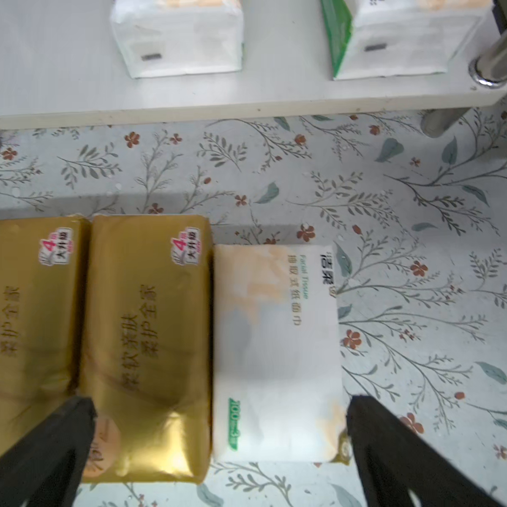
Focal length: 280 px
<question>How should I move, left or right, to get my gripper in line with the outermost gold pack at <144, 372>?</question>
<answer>left</answer>
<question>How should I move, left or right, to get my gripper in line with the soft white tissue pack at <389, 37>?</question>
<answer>right</answer>
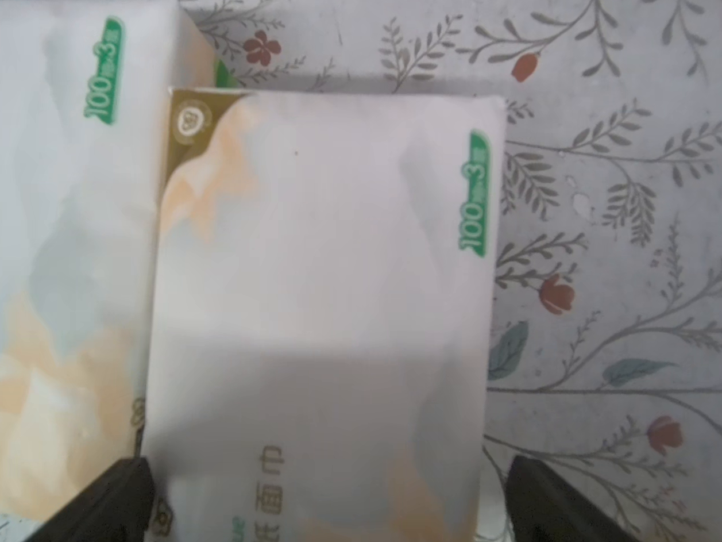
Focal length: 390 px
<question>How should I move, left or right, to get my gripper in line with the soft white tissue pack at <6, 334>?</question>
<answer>left</answer>
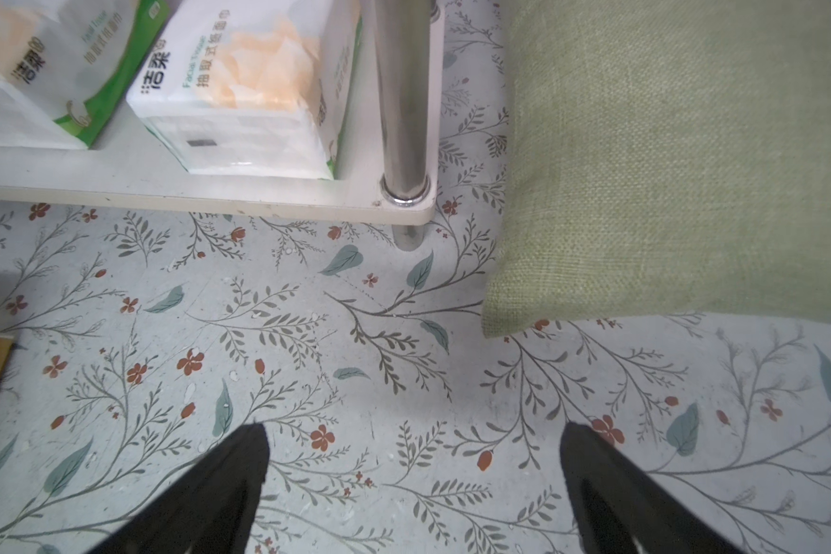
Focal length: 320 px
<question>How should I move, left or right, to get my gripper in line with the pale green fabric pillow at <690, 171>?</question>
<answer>right</answer>
